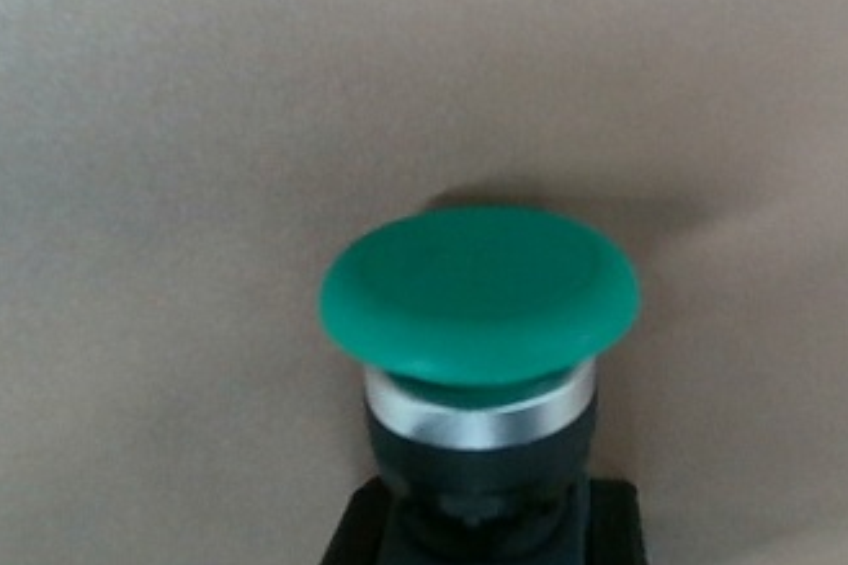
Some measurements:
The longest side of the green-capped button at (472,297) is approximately 3.8 centimetres.
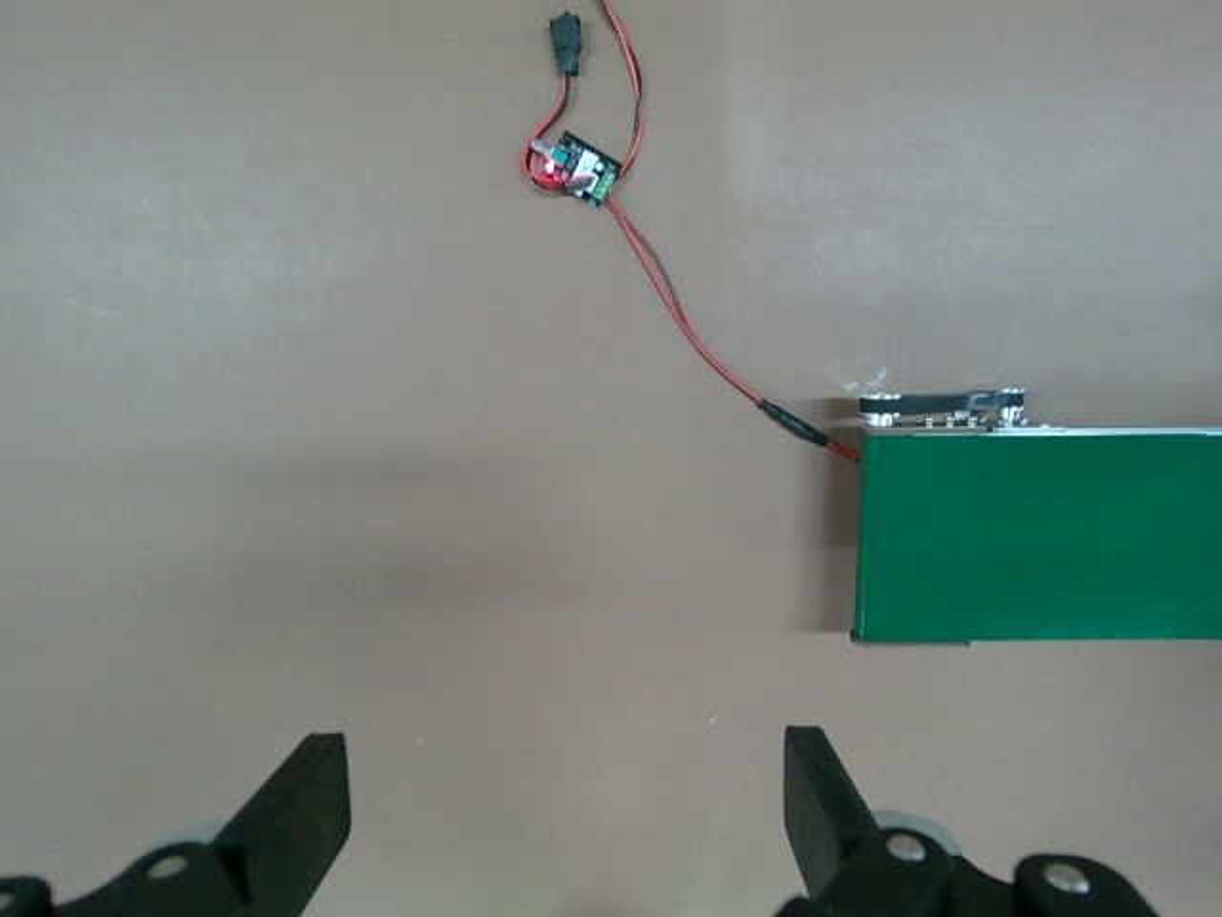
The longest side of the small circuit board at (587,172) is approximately 5.6 centimetres.
